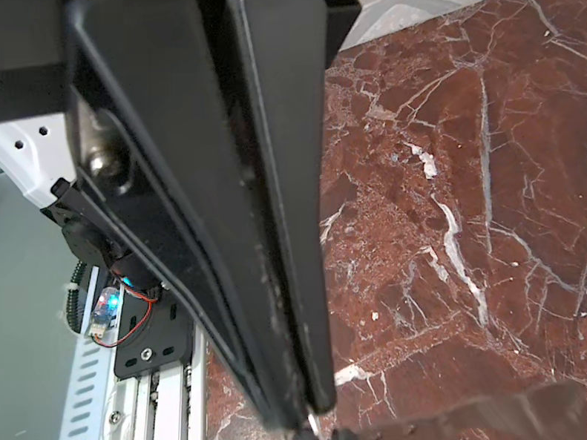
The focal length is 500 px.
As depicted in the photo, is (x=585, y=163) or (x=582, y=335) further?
(x=585, y=163)

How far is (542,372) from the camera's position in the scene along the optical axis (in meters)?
0.35

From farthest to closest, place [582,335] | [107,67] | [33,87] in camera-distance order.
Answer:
[582,335], [33,87], [107,67]

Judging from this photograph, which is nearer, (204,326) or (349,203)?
(204,326)

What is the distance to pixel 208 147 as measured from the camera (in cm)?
8.9

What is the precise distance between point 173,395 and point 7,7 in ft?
1.30

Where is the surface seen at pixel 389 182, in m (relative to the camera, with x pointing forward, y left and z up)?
(0.491, -0.096, 0.037)

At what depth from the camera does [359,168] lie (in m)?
0.51

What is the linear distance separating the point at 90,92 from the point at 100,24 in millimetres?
16

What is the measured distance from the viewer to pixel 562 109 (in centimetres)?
47.2

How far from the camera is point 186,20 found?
0.289 feet

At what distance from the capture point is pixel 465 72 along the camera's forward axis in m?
0.54

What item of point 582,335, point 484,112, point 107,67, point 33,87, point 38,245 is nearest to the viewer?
point 107,67

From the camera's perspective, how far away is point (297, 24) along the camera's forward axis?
0.10 meters

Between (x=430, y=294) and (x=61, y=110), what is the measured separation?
344 millimetres

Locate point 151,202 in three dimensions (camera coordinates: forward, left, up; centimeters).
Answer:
(12.5, 3.4, 0.5)

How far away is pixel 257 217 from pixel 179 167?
1.7 centimetres

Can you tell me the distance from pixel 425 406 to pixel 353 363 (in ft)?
0.20

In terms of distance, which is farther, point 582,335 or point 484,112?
point 484,112

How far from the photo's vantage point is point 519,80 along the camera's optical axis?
1.671ft

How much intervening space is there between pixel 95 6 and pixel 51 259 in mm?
553

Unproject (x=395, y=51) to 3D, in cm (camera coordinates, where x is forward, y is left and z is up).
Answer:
(60.0, -12.8, 19.7)

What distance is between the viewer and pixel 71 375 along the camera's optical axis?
1.578 ft
